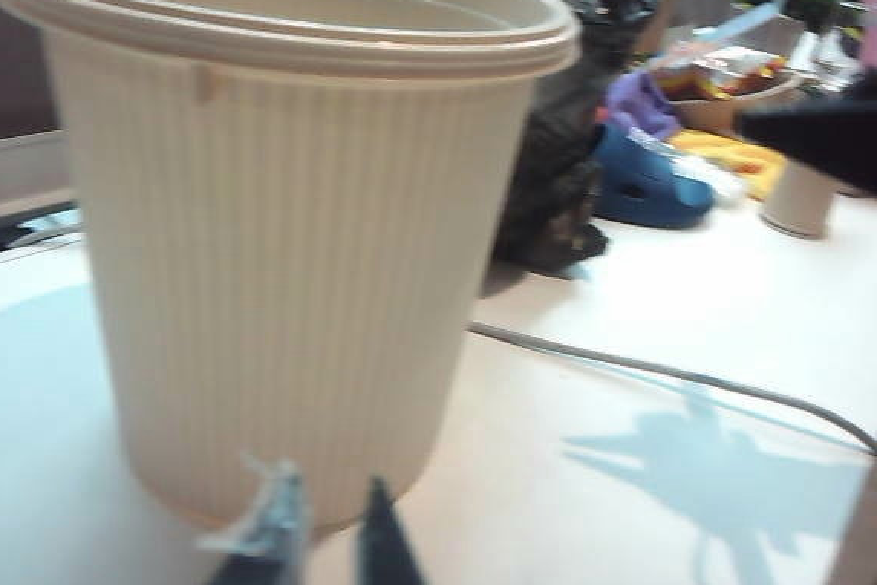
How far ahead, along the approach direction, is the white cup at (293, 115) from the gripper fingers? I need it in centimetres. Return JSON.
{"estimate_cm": 15.1}
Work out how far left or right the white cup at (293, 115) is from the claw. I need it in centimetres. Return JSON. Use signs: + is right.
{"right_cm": -2.7}
